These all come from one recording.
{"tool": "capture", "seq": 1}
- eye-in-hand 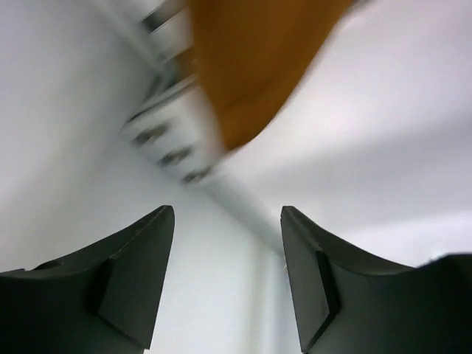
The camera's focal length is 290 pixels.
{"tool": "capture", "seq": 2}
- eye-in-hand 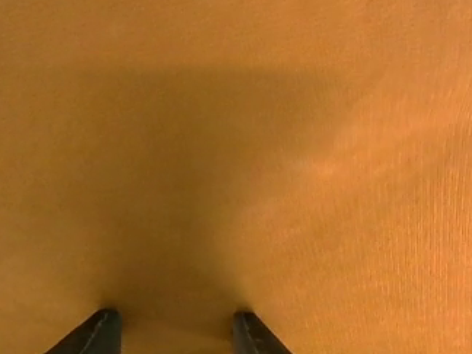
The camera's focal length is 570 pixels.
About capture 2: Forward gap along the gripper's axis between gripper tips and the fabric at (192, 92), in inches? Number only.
0.5
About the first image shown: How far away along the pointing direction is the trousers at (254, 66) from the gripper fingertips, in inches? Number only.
2.5
